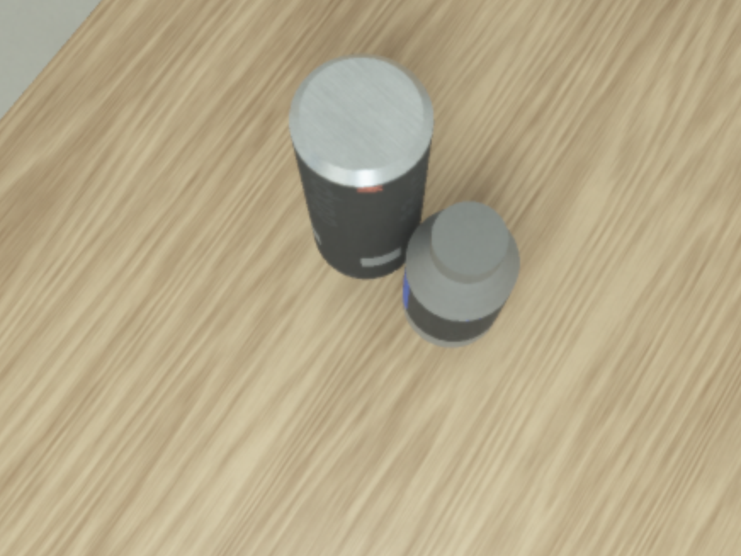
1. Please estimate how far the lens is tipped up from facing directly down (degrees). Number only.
16
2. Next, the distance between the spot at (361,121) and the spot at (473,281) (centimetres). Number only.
7.8
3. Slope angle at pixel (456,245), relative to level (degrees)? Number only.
0
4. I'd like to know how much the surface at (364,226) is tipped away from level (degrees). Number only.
90
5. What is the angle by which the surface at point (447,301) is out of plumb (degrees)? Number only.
28
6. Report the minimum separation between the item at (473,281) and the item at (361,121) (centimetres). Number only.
0.4
